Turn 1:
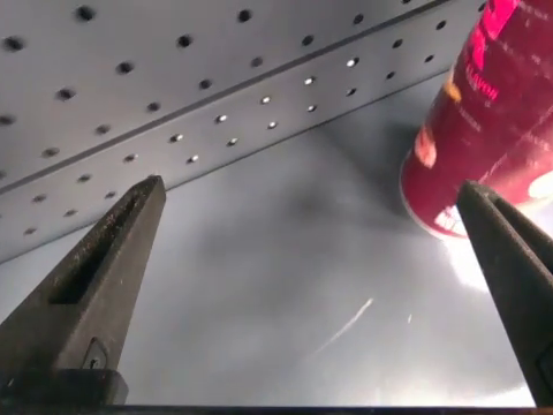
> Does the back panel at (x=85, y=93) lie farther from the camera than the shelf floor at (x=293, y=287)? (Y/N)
N
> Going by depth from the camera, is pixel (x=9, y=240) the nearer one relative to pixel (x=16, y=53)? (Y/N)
N
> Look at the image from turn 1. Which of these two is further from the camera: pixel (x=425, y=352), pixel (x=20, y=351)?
pixel (x=425, y=352)
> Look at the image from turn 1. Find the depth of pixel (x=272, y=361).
approximately 17.5 centimeters
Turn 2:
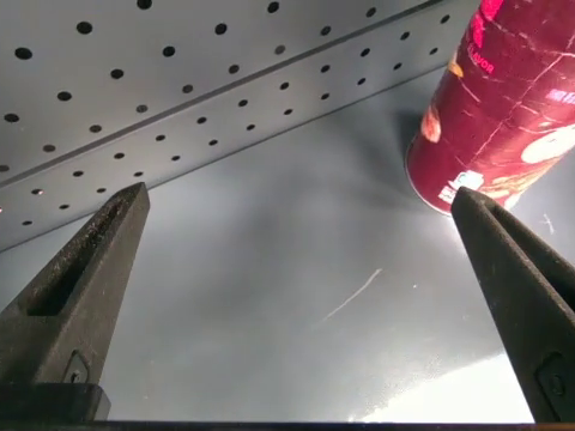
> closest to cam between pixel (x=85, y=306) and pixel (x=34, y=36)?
pixel (x=85, y=306)
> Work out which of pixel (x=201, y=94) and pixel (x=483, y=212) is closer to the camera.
pixel (x=483, y=212)
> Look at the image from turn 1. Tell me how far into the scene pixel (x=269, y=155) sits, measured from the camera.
approximately 21.3 centimeters
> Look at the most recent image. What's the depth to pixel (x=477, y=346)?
approximately 19.3 centimeters
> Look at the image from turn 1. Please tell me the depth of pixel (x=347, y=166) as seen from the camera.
approximately 20.7 centimeters
